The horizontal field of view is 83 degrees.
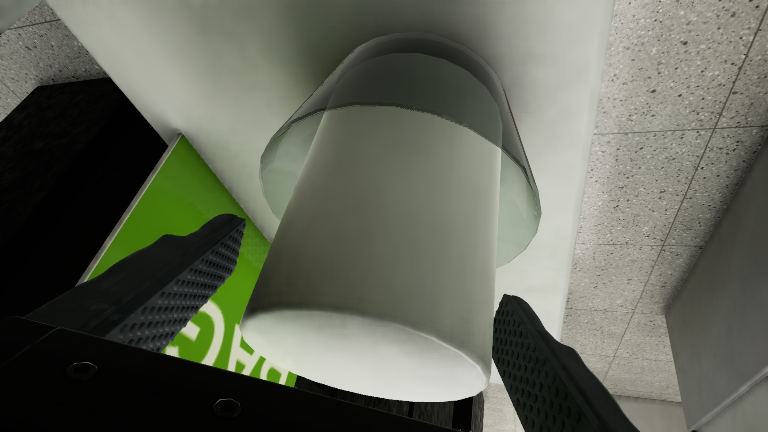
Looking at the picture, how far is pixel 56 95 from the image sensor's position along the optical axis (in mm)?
1531

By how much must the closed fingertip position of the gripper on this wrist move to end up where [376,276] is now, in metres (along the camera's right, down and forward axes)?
(0.004, -0.012, -0.072)

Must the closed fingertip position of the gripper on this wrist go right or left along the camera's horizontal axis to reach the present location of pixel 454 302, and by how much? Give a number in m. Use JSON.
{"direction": "right", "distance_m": 0.025}

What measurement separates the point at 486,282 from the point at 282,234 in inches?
2.54

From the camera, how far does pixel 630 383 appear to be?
9.498 ft

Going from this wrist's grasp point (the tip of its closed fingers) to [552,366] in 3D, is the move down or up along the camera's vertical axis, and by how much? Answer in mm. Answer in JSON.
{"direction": "down", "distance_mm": 18}

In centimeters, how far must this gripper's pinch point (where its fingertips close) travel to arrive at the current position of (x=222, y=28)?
12.7

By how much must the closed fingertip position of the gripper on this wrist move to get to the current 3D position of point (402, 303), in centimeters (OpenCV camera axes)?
(1.0, -0.6, -7.5)

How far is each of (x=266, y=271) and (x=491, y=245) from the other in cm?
7.2

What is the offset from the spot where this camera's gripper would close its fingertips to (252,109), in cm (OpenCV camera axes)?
(-6.2, -8.3, 4.2)

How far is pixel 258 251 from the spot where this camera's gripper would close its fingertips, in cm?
16.3

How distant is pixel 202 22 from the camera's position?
0.619 feet

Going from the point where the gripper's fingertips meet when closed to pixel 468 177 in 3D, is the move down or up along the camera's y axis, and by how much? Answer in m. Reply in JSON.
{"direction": "up", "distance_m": 0.041}

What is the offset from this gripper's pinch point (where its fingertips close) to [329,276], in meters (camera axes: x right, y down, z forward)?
(-0.008, -0.012, -0.071)

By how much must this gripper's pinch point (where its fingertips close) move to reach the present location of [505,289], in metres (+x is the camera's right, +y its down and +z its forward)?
(0.097, 0.027, 0.143)

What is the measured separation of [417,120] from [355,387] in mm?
100

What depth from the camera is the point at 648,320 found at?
217.6 centimetres

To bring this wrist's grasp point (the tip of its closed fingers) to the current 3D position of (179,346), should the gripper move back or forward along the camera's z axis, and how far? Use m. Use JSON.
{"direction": "forward", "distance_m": 0.065}

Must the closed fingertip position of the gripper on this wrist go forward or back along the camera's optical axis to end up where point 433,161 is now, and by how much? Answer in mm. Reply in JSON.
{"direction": "back", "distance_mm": 46}

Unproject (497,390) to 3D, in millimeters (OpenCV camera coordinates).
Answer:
(930, 1430, 3566)
